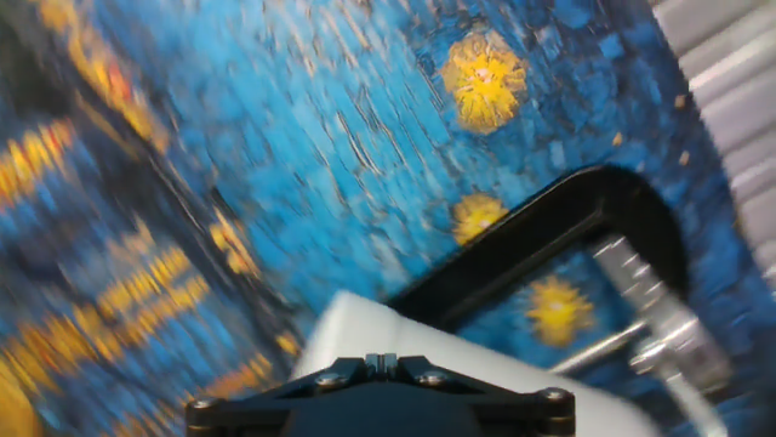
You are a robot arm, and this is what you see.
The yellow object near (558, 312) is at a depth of 43cm.
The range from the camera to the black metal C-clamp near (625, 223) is 40cm.
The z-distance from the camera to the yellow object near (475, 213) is 40cm.
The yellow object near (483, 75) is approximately 5cm in width.
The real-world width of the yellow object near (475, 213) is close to 4cm.
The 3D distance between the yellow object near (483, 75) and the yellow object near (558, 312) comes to 19cm.
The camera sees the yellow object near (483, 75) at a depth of 37cm.
